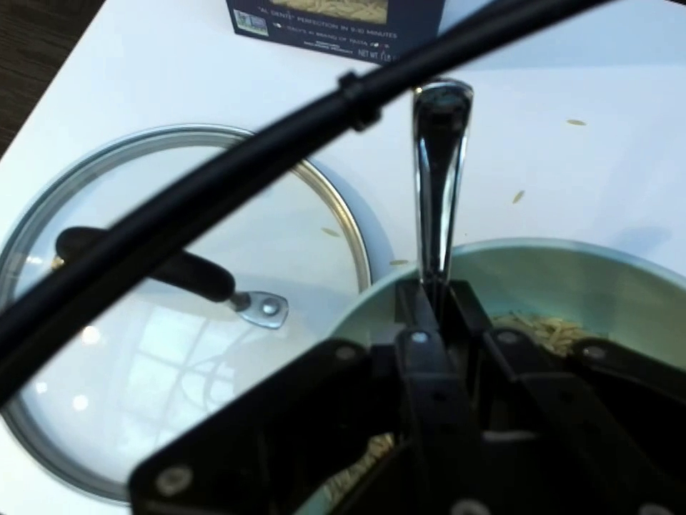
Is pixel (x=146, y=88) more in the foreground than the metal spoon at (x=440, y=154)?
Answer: no
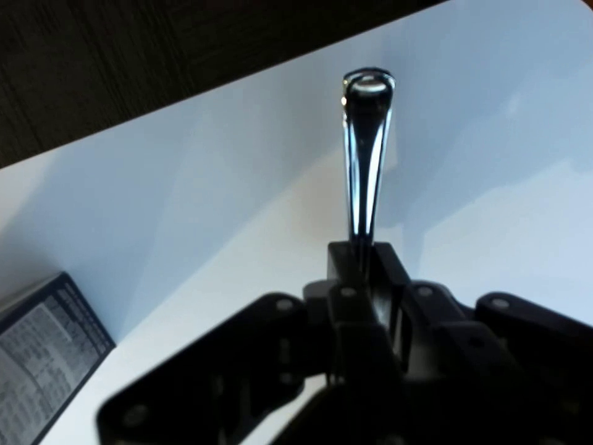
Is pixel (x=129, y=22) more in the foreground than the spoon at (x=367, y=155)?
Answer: no
